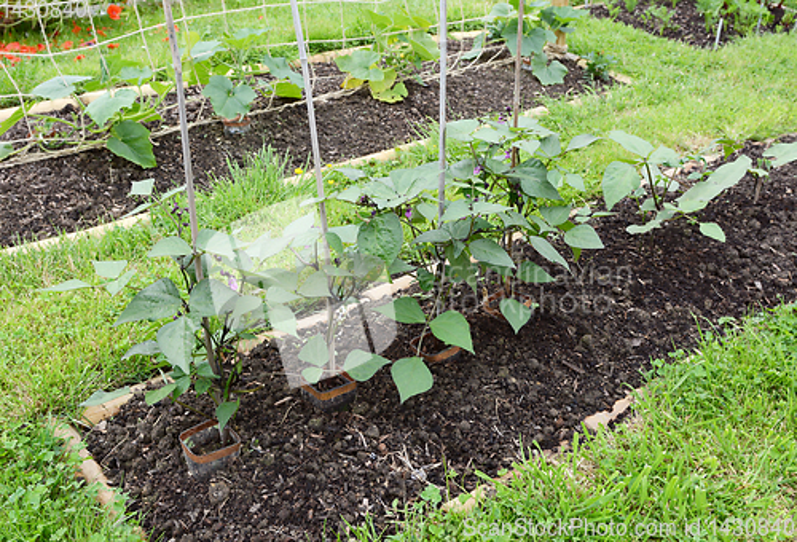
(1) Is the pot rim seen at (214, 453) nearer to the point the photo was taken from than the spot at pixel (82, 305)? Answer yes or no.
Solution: Yes
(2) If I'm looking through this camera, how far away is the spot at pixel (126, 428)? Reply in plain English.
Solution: Roughly 1.50 m from the viewpoint.
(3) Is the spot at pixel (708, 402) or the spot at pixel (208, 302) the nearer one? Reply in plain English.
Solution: The spot at pixel (208, 302) is closest.
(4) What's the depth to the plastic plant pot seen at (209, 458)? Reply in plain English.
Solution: Estimated at 1.37 m.
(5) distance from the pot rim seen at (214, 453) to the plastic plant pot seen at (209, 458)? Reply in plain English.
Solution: I get 0.01 m.
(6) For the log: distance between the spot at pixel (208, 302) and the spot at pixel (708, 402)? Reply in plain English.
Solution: Straight line: 0.98 m.
